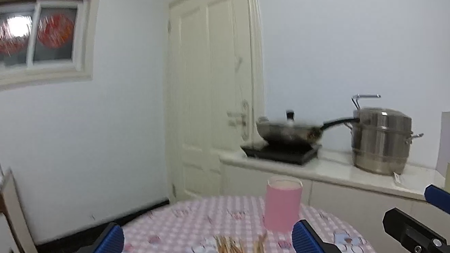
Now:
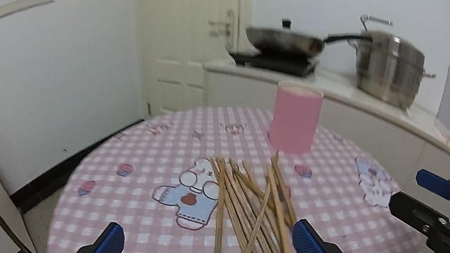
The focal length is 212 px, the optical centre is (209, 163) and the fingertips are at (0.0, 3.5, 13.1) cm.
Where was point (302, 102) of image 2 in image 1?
[285, 193]
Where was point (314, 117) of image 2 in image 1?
[296, 203]
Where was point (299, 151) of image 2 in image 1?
[284, 229]
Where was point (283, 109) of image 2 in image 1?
[272, 200]
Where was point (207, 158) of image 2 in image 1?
[214, 236]
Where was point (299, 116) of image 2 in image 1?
[282, 205]
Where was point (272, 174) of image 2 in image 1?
[256, 247]
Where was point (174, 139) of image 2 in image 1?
[191, 222]
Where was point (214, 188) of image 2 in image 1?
out of view
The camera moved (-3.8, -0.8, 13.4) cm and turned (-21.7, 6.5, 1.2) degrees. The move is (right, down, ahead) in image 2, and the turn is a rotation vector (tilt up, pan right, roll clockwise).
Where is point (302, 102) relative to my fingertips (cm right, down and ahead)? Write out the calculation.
Match in image 1: (285, 193)
Lens distortion: too large to triangulate
Depth by eye ≈ 28.9 cm
Right of the camera ≈ 14.1 cm
Down from the camera ≈ -9.3 cm
From the fingertips = (right, down, depth) - fingertips = (14.1, -9.3, 28.9) - (0.0, 3.5, 13.1) = (14.1, -12.8, 15.8) cm
Is that point where the fingertips would close? no
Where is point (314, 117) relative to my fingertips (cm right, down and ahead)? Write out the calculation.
Match in image 1: (296, 203)
Lens distortion: too large to triangulate
Depth by eye ≈ 30.5 cm
Right of the camera ≈ 16.9 cm
Down from the camera ≈ -7.4 cm
From the fingertips = (right, down, depth) - fingertips = (16.9, -7.4, 30.5) - (0.0, 3.5, 13.1) = (16.9, -10.9, 17.4) cm
Is that point where the fingertips would close? no
